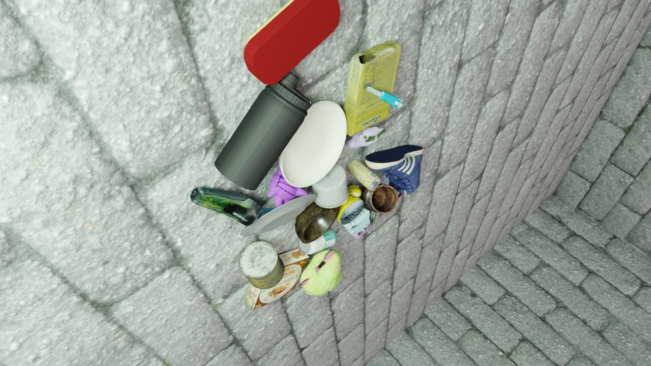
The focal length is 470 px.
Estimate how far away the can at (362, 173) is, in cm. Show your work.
Edges: (350, 162), (377, 187)
True span across the view ≈ 8.7 cm
Span in pixels = √((377 − 350)² + (187 − 162)²) = 37 px
Distance = focal length × true span / span in pixels = 470 × 8.7 / 37 = 110.5 cm
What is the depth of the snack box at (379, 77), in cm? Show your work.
Edges: (377, 45), (361, 130)
True span across the view ≈ 17.8 cm
Span in pixels = √((377 − 361)² + (130 − 45)²) = 86 px
Distance = focal length × true span / span in pixels = 470 × 17.8 / 86 = 97.3 cm
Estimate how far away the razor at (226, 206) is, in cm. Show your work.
Edges: (194, 188), (257, 216)
True span across the view ≈ 12.8 cm
Span in pixels = √((257 − 194)² + (216 − 188)²) = 69 px
Distance = focal length × true span / span in pixels = 470 × 12.8 / 69 = 87.2 cm
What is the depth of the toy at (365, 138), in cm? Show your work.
Edges: (348, 147), (383, 128)
True span across the view ≈ 8.9 cm
Span in pixels = √((383 − 348)² + (147 − 128)²) = 40 px
Distance = focal length × true span / span in pixels = 470 × 8.9 / 40 = 104.6 cm
